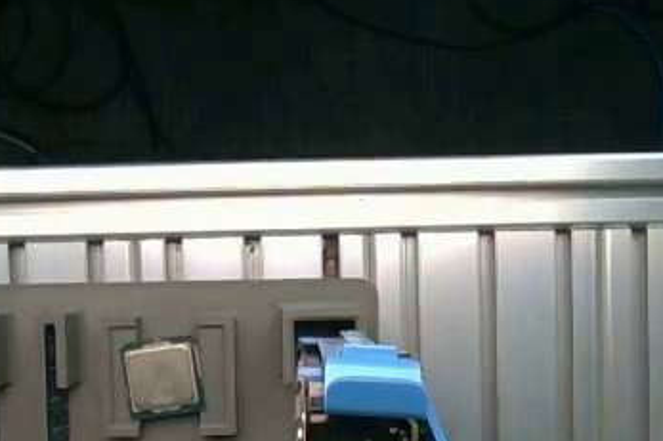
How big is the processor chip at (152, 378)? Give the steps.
Physical size ≈ 3.6 cm
Edges: (126, 382), (200, 372)
Size in the image = √((200 - 126)² + (382 - 372)²) = 75 px
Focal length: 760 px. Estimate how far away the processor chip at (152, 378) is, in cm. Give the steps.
Distance from the camera = focal length · physical size / size in the image = 760 · 3.6 / 75 = 36.5 cm
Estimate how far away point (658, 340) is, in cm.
39.2
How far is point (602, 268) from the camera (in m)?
0.39
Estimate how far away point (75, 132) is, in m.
1.20
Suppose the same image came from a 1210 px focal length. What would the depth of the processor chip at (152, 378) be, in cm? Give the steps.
Distance from the camera = focal length · physical size / size in the image = 1210 · 3.6 / 75 = 58.1 cm
